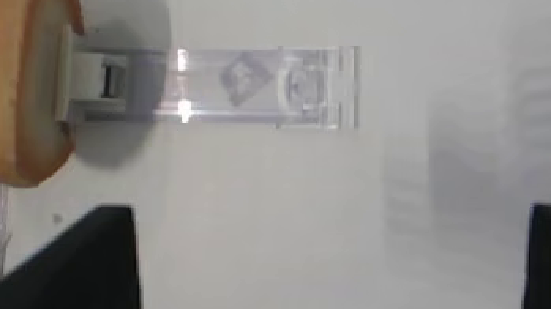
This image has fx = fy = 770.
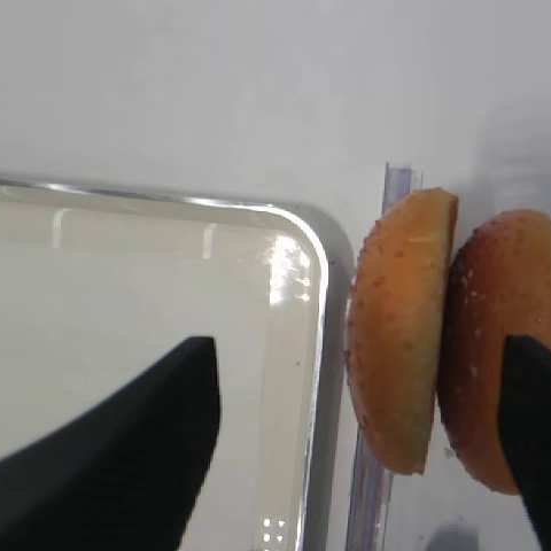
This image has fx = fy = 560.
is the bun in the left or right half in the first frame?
left

